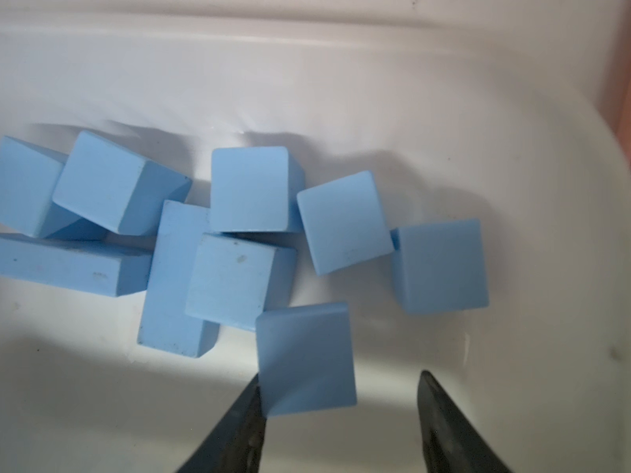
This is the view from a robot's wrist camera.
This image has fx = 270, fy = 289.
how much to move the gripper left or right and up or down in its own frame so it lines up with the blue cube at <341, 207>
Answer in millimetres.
left: 1 millimetre, up: 52 millimetres

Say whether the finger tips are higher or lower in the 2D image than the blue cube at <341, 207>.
lower

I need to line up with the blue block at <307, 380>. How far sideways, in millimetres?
left: 11 millimetres

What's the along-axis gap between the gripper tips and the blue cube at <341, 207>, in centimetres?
2.9 centimetres

